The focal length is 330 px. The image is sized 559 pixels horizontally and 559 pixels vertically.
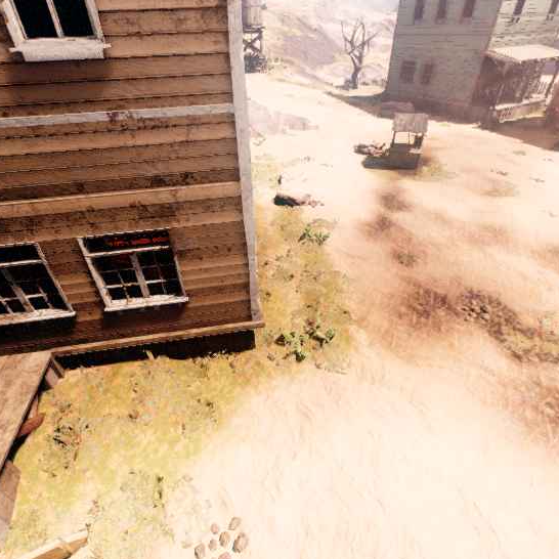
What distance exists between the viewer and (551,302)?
8.65 m

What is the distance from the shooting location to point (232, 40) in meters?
3.80

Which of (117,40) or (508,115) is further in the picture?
(508,115)

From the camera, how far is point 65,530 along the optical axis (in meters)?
4.82

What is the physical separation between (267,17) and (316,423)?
5679cm

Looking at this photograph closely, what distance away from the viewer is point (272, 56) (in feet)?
128

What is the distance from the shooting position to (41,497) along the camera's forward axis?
5.00 metres

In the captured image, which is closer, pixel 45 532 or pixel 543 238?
pixel 45 532

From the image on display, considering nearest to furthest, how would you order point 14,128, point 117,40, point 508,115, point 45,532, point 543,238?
1. point 117,40
2. point 14,128
3. point 45,532
4. point 543,238
5. point 508,115

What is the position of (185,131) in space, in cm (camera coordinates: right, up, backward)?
(-128, 201, -433)

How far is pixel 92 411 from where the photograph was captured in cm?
591

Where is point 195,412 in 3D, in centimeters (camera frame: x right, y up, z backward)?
(-161, -250, -621)

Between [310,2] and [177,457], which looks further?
[310,2]

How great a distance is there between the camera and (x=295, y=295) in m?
8.94

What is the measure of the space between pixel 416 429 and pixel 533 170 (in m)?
15.5

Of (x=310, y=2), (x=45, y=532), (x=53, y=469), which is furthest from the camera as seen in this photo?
(x=310, y=2)

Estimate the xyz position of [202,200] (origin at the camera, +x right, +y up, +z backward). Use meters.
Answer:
(-1.20, 1.23, -4.97)

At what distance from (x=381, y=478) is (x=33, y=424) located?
5882 mm

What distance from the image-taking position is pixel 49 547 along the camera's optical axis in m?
2.41

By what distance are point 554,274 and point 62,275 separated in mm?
11998

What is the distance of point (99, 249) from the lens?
17.2ft

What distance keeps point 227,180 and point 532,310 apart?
824 cm

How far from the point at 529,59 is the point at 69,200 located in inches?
1083
